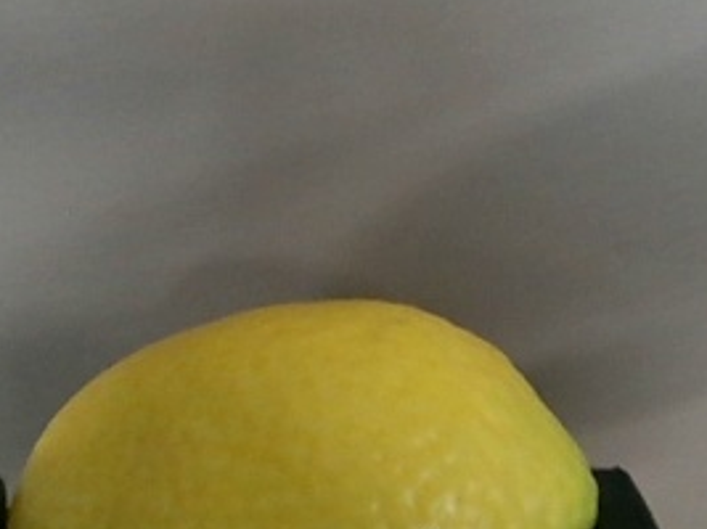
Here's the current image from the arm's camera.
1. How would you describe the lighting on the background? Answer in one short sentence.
The background is dimly lit, with soft shadows across it.
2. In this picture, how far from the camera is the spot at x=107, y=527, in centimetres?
The depth is 12.8 cm.
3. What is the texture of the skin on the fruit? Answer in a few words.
Slightly bumpy and dimpled
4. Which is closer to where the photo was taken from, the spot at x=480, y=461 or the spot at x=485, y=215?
The nearer one is the spot at x=480, y=461.
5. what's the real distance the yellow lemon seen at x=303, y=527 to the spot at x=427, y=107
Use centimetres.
9.2 cm or so.
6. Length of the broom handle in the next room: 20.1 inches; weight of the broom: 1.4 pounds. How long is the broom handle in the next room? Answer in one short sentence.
The broom handle is 20.1 inches long.
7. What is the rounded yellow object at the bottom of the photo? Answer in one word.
Lemon
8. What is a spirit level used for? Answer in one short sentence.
A spirit level is used to check whether a surface is perfectly horizontal or vertical.
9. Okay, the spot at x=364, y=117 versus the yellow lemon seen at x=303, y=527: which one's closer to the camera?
The yellow lemon seen at x=303, y=527 is nearer.
